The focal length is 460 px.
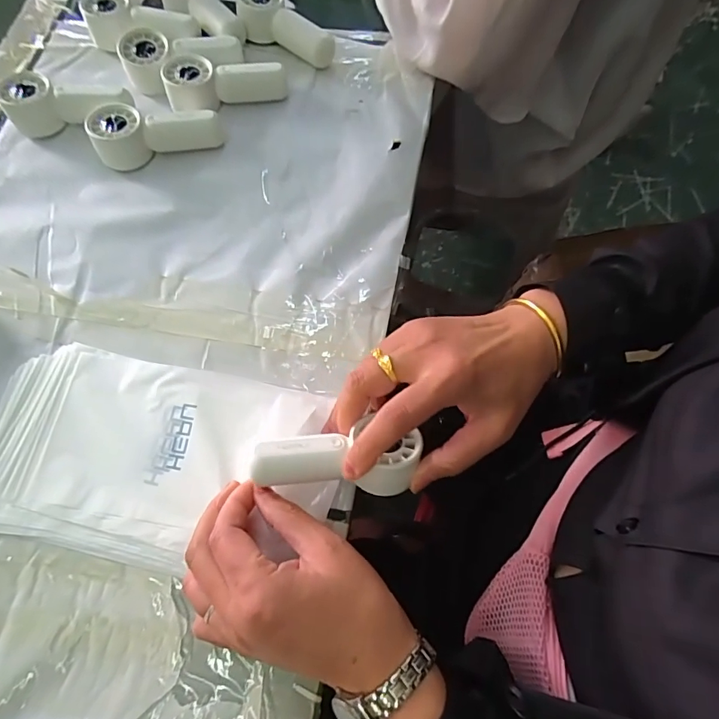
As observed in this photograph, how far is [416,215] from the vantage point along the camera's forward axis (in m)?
0.894

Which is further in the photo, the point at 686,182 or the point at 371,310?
the point at 686,182

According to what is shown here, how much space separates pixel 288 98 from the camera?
1.499 feet

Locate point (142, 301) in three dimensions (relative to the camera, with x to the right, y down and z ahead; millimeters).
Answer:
(-177, -47, 373)

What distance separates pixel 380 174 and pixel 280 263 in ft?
0.417

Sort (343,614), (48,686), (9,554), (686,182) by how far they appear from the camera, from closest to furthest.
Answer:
1. (343,614)
2. (48,686)
3. (9,554)
4. (686,182)

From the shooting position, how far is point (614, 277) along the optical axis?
331 mm

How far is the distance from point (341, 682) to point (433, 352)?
190mm

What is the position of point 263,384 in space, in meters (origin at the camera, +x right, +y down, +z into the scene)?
(-0.072, 0.019, 0.341)

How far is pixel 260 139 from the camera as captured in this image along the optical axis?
438 millimetres

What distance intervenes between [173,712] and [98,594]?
0.284ft

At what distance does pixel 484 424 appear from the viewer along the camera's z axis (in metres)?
0.288

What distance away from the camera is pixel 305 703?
0.274 m

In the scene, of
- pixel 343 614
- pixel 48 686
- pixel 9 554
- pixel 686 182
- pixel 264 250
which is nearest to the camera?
pixel 343 614

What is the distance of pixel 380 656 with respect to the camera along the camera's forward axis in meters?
0.232

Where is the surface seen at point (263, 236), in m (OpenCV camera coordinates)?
(-0.084, -0.106, 0.404)

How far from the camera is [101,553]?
300mm

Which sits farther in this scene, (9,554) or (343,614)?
(9,554)

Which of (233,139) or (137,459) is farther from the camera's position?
(233,139)

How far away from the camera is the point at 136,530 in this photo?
30.3 centimetres

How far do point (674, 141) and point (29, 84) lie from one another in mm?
1650

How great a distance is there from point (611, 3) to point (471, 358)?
0.430m

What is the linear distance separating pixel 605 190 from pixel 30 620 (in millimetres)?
1543
